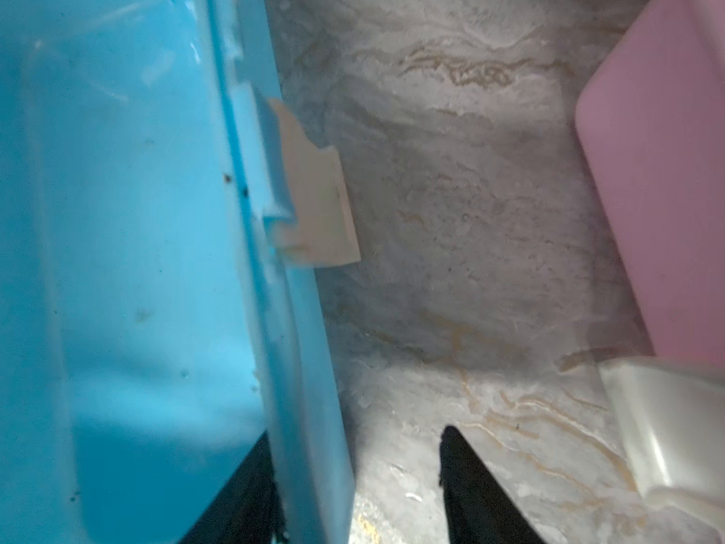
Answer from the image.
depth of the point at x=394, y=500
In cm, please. roughly 13 cm
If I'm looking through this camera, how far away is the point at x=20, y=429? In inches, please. roughly 5 in
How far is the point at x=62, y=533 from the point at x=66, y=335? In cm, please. roughly 8 cm
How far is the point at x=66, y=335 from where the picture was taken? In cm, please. roughly 15 cm
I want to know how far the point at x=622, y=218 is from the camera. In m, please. roughly 0.12 m
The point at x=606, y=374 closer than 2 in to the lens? no
